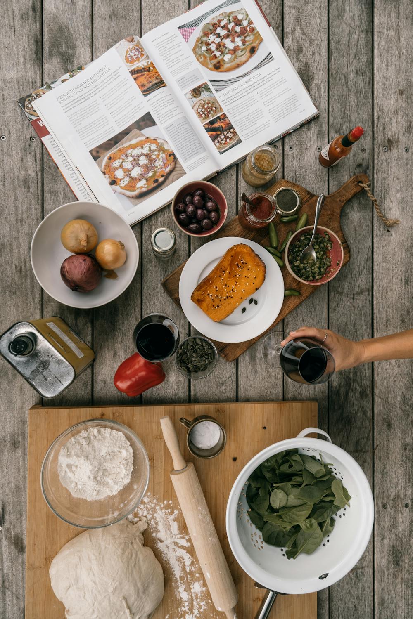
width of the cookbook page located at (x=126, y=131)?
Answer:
0.226 metres.
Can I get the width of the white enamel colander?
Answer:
0.250 metres.
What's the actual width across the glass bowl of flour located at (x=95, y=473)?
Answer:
0.193 metres.
